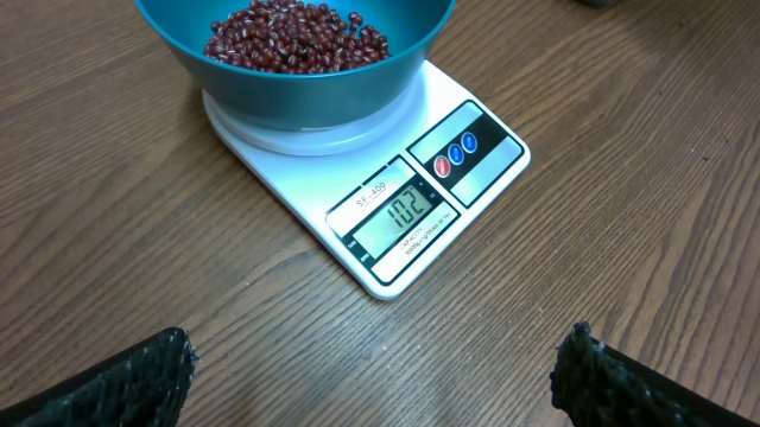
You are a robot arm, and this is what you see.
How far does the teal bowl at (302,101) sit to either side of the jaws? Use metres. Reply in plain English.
Centering the tool tip on the teal bowl at (302,101) calls for a sideways translation of 0.037m to the left.

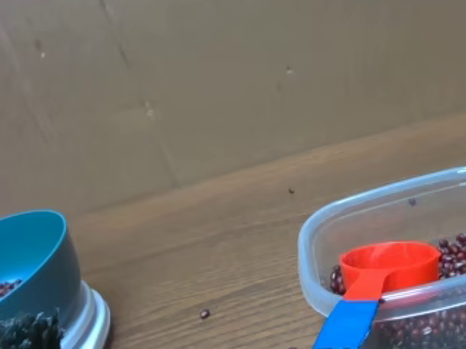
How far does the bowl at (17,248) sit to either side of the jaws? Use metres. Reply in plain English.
Centering the tool tip on the bowl at (17,248) calls for a sideways translation of 0.251m to the left.

